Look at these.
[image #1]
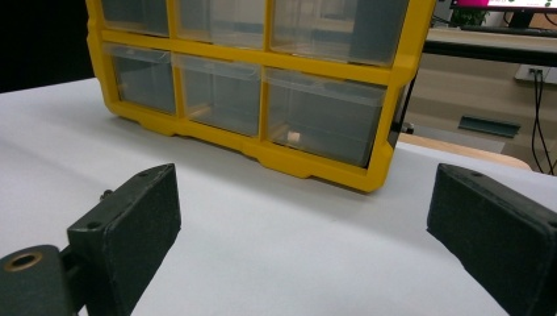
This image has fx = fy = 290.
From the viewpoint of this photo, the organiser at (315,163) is 29 centimetres away.
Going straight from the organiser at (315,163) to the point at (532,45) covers 105 centimetres.
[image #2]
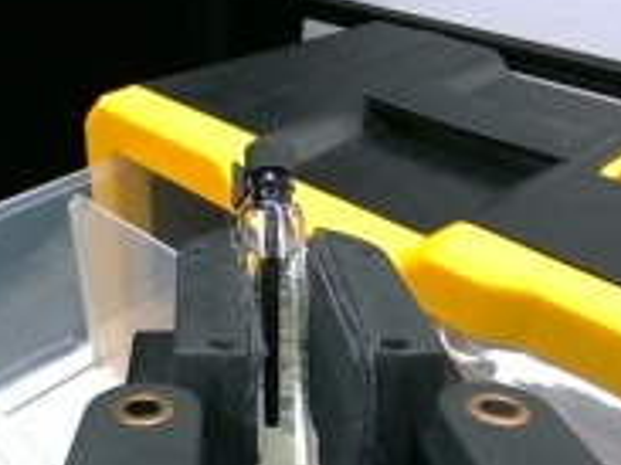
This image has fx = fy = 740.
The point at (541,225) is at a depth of 18 centimetres.
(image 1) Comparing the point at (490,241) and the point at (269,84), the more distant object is the point at (269,84).
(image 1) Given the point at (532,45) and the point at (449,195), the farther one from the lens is the point at (532,45).
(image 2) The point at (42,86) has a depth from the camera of 130 centimetres.
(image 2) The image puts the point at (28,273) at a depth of 22 centimetres.
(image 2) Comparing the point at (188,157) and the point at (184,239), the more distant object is the point at (184,239).
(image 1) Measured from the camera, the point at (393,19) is 22 centimetres away.
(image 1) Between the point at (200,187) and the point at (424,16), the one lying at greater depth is the point at (200,187).
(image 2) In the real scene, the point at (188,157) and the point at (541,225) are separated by 10 centimetres, point to point.
